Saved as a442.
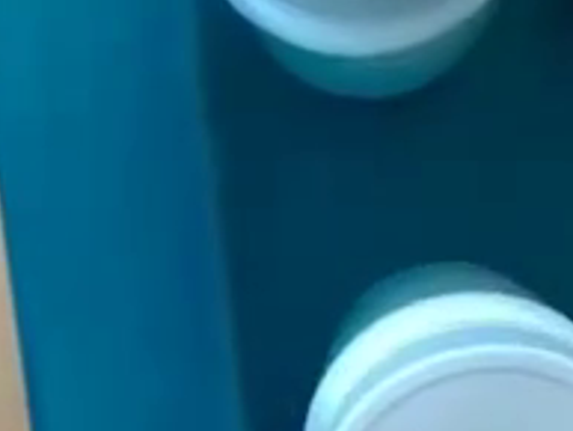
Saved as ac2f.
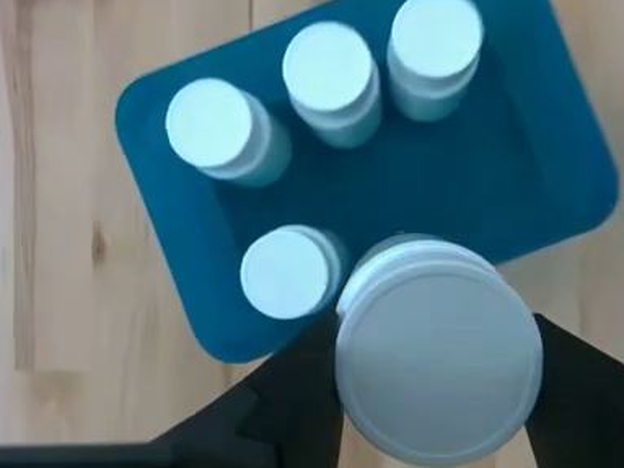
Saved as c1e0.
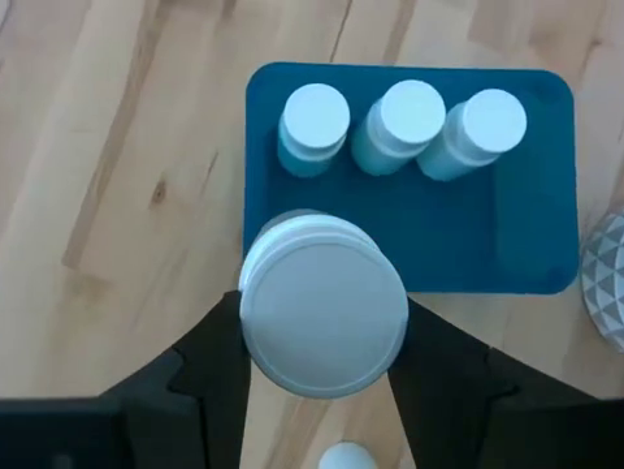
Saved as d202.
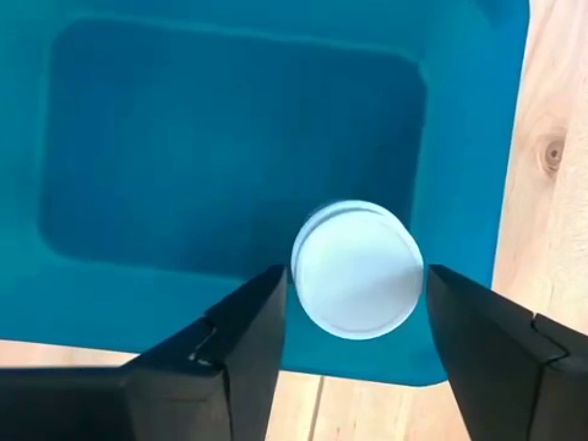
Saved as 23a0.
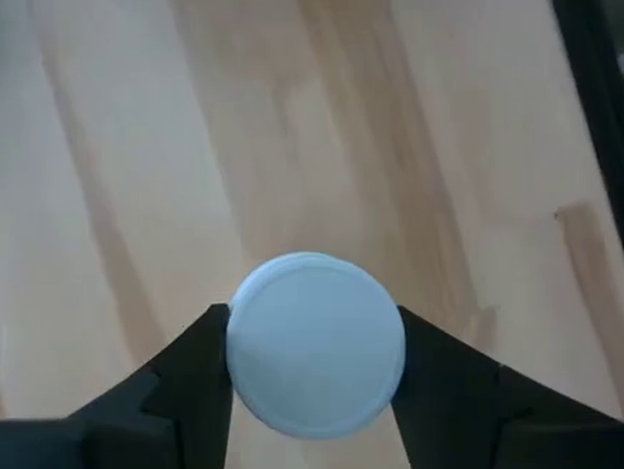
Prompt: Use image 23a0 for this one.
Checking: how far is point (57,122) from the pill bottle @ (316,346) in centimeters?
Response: around 11.8 centimeters

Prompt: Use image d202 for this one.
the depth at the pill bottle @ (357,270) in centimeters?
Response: around 10.2 centimeters

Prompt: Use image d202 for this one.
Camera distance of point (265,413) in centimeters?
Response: around 8.3 centimeters

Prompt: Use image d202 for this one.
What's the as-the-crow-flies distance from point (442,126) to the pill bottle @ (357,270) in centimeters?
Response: around 10.1 centimeters

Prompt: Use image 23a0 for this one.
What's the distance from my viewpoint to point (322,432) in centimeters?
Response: around 8.9 centimeters

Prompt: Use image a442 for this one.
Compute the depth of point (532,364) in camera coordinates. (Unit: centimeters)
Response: around 8.6 centimeters

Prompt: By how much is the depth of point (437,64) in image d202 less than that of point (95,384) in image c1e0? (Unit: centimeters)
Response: 10.4 centimeters

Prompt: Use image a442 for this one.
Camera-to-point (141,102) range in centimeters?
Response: around 15.5 centimeters

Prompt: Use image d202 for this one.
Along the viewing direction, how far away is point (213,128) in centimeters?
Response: around 17.9 centimeters

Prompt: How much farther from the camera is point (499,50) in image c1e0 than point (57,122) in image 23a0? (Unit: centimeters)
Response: 17.3 centimeters

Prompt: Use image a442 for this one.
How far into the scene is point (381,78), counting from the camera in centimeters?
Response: around 13.3 centimeters

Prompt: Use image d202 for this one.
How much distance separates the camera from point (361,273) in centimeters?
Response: around 10.2 centimeters

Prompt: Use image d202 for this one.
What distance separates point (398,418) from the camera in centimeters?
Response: around 18.3 centimeters

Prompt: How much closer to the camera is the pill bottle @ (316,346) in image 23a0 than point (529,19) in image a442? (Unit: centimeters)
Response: 6.4 centimeters

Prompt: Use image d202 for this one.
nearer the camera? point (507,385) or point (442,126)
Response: point (507,385)

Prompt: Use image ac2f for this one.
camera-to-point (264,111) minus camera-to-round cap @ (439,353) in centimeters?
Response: around 14.6 centimeters

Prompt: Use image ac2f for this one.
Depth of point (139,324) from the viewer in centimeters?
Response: around 30.1 centimeters

